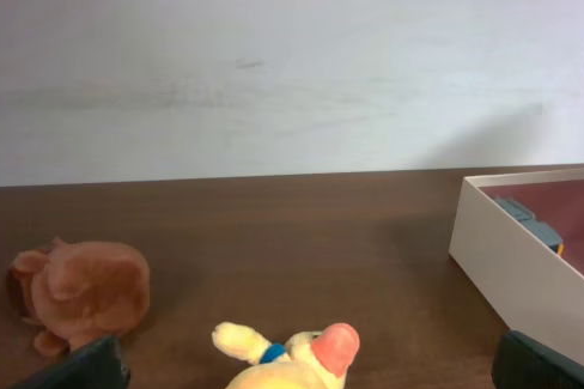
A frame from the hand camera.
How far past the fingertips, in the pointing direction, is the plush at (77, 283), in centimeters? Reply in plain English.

The approach depth from the fingertips to the plush at (77, 283) is about 16.4 centimeters.

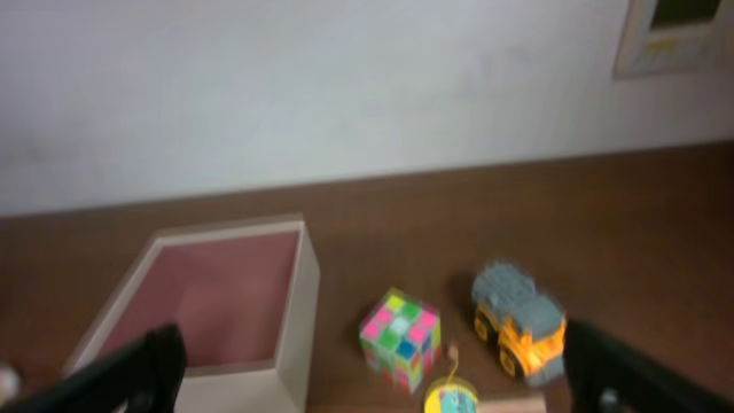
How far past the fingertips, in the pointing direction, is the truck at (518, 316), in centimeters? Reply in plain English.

The approach depth from the fingertips to the truck at (518, 316) is about 18.7 centimeters.

